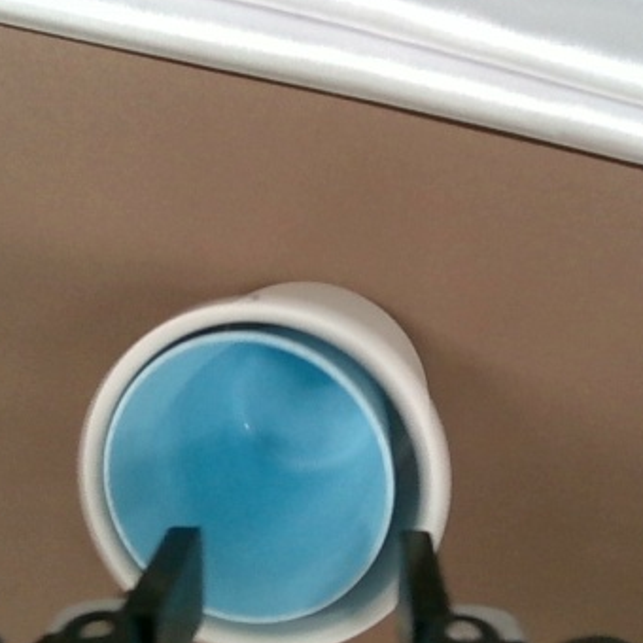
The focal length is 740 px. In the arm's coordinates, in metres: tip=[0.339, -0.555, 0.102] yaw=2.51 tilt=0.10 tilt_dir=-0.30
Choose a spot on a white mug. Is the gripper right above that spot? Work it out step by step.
White mug: at (418, 399)
Where the gripper would land: (322, 517)
Error right in the picture ≈ 0.027 m
Error up in the picture ≈ 0.037 m
Picture right, in the arm's axes = (cos(yaw), sin(yaw)) = (cos(2.51), sin(2.51)) = (-0.807, 0.590)
Picture up, in the arm's axes = (-sin(yaw), cos(yaw)) = (-0.590, -0.807)
Move = error right · picture right + error up · picture up = 0.027 · (-0.807, 0.590) + 0.037 · (-0.590, -0.807) = (-0.044, -0.014) m
Goal = tip + move = (0.339, -0.555) + (-0.044, -0.014) = (0.295, -0.569) m
Length of the move = √((-0.044)² + (-0.014)²) = 0.046 m
Lined up (within 0.02 m)? 0.046 ≥ 0.02, so no
